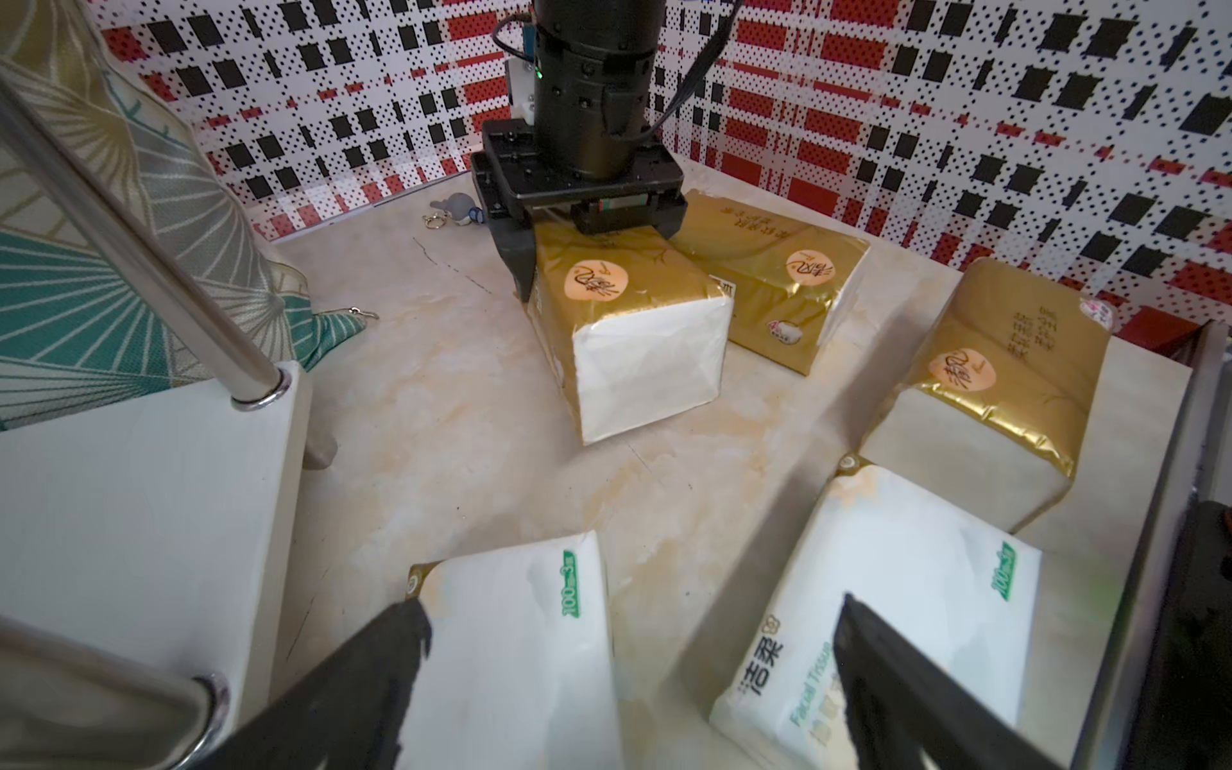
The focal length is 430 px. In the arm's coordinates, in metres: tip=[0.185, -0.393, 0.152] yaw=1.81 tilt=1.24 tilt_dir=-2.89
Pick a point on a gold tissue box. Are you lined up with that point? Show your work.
Gold tissue box: pixel (626, 313)
Going straight down, the gripper lands at: (629, 729)
Gap right in the image ≈ 0.001 m
Gap up in the image ≈ 0.118 m
Image right, in the arm's axes = (cos(yaw), sin(yaw)) = (cos(1.81), sin(1.81)) = (-0.237, 0.972)
Image up, in the arm's axes = (-sin(yaw), cos(yaw)) = (-0.972, -0.237)
Move = gap right × image right + gap up × image up = 0.001 × (-0.237, 0.972) + 0.118 × (-0.972, -0.237) = (-0.115, -0.027) m
New position = tip + move = (0.185, -0.393) + (-0.115, -0.027) = (0.070, -0.420) m
Length of the move = √((-0.115)² + (-0.027)²) = 0.118 m
Lined up (within 0.02 m)? 0.118 ≥ 0.02, so no
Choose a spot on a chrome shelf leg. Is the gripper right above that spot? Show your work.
Chrome shelf leg: pixel (153, 267)
Going straight down, the gripper lands at: (629, 729)
Gap right in the image ≈ -0.203 m
Gap up in the image ≈ 0.133 m
Image right, in the arm's axes = (cos(yaw), sin(yaw)) = (cos(1.81), sin(1.81)) = (-0.237, 0.972)
Image up, in the arm's axes = (-sin(yaw), cos(yaw)) = (-0.972, -0.237)
Move = gap right × image right + gap up × image up = -0.203 × (-0.237, 0.972) + 0.133 × (-0.972, -0.237) = (-0.081, -0.229) m
New position = tip + move = (0.185, -0.393) + (-0.081, -0.229) = (0.104, -0.622) m
Length of the move = √((-0.081)² + (-0.229)²) = 0.243 m
Lined up (within 0.02 m)? 0.243 ≥ 0.02, so no
